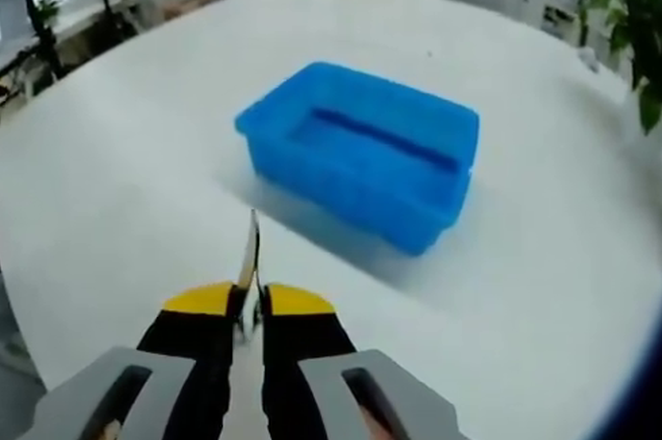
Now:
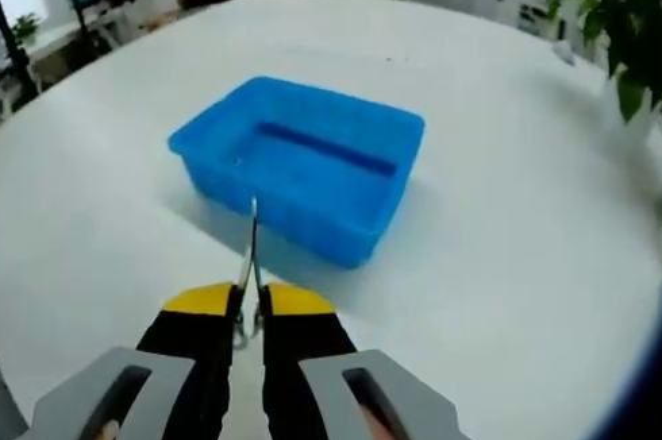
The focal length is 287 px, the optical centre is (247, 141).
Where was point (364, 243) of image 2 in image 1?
[430, 232]
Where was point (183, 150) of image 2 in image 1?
[248, 130]
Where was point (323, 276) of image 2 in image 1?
[389, 261]
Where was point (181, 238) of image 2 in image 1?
[244, 223]
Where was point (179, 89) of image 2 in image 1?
[222, 72]
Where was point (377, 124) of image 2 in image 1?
[435, 116]
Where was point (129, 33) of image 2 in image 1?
[152, 16]
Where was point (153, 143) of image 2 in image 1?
[202, 125]
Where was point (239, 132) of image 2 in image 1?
[297, 117]
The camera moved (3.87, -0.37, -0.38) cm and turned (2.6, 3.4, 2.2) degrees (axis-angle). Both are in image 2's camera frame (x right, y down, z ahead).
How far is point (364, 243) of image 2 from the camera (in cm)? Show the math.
Same point in image 1: (430, 232)
Lens distortion: too large to triangulate
Depth by eye ~ 14.1 cm
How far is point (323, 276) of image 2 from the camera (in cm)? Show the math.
Same point in image 1: (389, 261)
Lens distortion: too large to triangulate
Depth by eye ~ 16.7 cm
